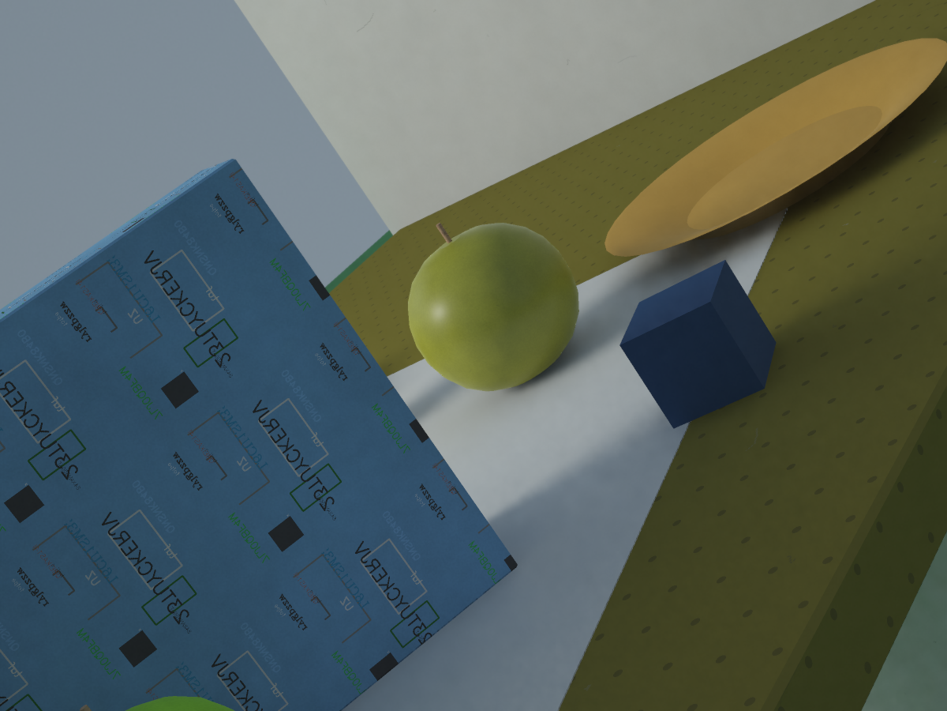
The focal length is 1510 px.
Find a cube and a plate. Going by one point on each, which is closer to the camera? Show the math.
Cube: at (699, 345), depth ≈ 54.5 cm
Plate: at (778, 150), depth ≈ 80.8 cm
Depths: 54.5 < 80.8
Closer to the camera: cube
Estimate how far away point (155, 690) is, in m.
0.496
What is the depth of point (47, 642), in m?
0.483
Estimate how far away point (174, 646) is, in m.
0.497
